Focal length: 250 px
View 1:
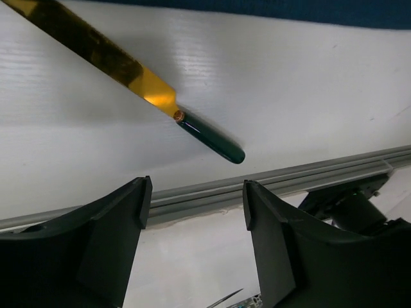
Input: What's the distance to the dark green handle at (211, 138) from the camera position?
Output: 7.6 inches
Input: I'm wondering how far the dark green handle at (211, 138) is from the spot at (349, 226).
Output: 11.6 inches
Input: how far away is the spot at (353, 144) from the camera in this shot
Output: 12.4 inches
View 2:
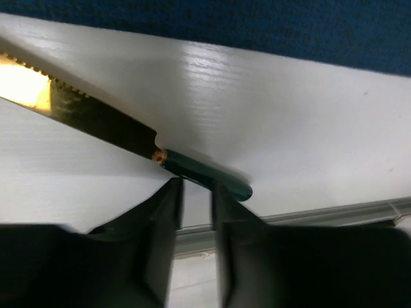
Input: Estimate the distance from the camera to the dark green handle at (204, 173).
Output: 5.8 inches
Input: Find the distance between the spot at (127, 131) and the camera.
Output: 4.5 inches
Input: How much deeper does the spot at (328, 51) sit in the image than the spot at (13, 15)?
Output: 1.5 inches
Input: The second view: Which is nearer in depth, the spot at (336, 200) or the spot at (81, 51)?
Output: The spot at (81, 51)
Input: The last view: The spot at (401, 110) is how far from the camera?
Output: 6.7 inches
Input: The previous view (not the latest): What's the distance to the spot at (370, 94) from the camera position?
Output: 9.9 inches
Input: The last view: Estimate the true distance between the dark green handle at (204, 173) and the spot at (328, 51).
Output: 3.4 inches
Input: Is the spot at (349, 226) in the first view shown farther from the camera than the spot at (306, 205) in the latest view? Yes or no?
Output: Yes
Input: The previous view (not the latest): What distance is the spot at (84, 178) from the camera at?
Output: 7.2 inches
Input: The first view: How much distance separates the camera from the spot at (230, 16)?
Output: 5.6 inches
